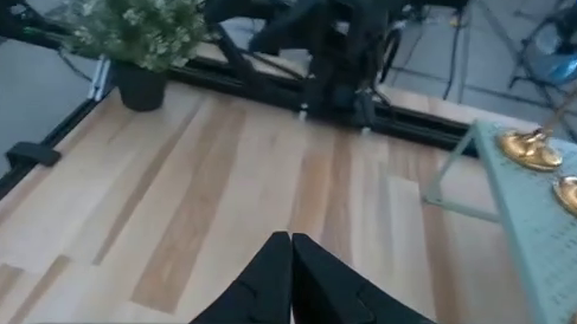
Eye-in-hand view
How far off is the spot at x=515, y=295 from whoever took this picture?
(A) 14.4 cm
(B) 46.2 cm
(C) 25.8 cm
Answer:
(B)
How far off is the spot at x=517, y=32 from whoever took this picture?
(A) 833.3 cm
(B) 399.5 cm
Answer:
(B)
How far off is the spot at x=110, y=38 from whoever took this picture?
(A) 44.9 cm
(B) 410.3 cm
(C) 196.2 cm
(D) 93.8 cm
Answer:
(A)
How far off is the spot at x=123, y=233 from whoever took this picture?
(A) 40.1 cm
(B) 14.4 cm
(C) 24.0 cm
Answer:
(A)
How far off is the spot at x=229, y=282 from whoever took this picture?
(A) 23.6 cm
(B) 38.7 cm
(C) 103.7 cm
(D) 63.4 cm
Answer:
(B)
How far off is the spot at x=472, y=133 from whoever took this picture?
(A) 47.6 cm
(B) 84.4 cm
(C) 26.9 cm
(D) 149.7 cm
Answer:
(A)
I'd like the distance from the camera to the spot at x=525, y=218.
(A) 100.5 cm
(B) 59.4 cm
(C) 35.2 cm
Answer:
(C)
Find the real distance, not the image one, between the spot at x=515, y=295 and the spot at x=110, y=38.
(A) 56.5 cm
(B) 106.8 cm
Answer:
(A)
